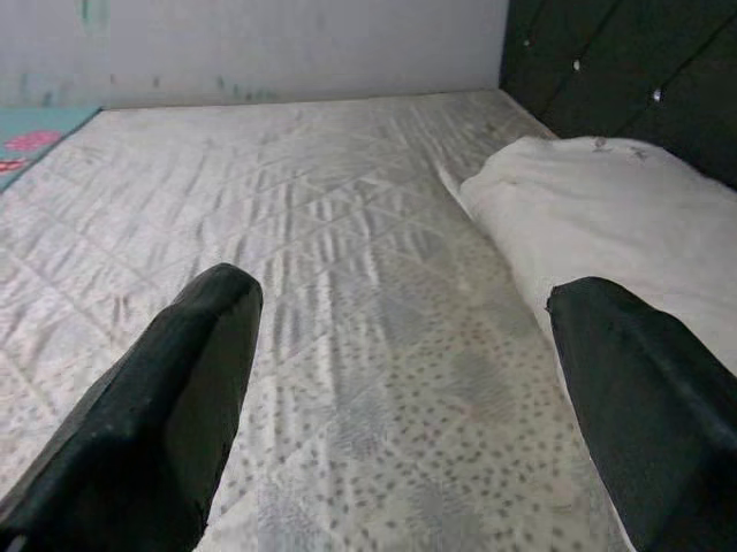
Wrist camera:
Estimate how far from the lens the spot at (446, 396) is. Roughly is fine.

approx. 52 cm

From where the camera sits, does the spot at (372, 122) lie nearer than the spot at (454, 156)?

nope

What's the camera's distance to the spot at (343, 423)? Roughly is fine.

approx. 49 cm

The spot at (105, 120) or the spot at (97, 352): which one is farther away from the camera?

the spot at (105, 120)

